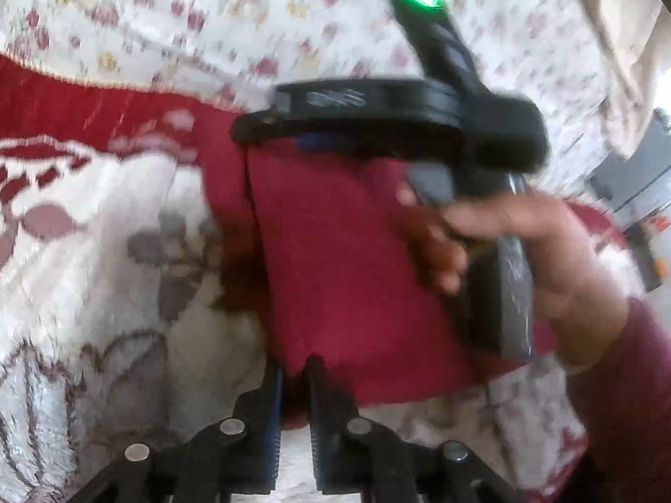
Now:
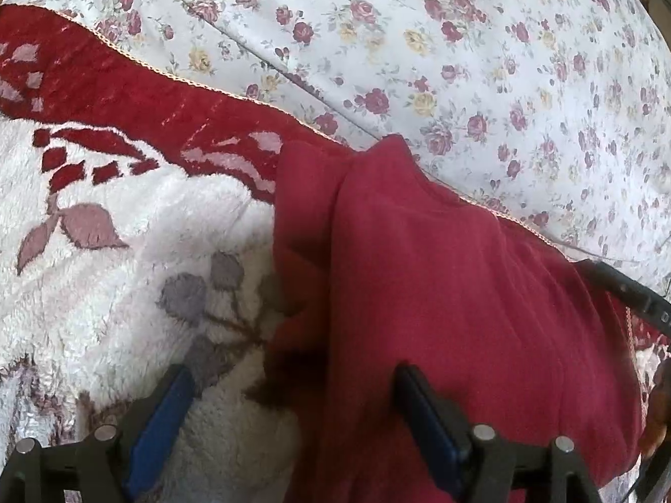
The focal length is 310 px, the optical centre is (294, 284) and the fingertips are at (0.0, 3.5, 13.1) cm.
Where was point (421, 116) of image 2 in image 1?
[308, 73]
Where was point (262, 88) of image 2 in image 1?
[164, 76]
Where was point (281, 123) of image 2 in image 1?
[186, 105]
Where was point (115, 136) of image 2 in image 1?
[46, 144]
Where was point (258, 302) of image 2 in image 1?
[202, 239]
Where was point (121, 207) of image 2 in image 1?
[71, 200]
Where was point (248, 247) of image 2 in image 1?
[184, 202]
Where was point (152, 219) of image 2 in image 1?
[101, 201]
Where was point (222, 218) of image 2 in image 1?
[159, 185]
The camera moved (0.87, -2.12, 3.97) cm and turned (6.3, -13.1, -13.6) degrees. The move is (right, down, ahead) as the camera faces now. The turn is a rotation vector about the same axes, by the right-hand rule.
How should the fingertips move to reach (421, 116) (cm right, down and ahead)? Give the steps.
Match in image 1: (308, 73)
Lens distortion: too large to triangulate
Estimated depth ≈ 24.8 cm
Right of the camera ≈ 12.2 cm
Down from the camera ≈ -16.2 cm
From the fingertips = (right, down, depth) - fingertips = (12.2, -16.2, 24.8) - (0.0, 3.5, 13.1) = (12.2, -19.7, 11.7) cm
If I closed now, would that point be between the fingertips? no
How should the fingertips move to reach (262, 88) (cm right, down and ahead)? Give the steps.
Match in image 1: (164, 76)
Lens distortion: too large to triangulate
Estimated depth ≈ 24.8 cm
Right of the camera ≈ -3.1 cm
Down from the camera ≈ -18.5 cm
From the fingertips = (right, down, depth) - fingertips = (-3.1, -18.5, 24.8) - (0.0, 3.5, 13.1) = (-3.1, -22.0, 11.7) cm
If I closed now, would that point be between the fingertips? no
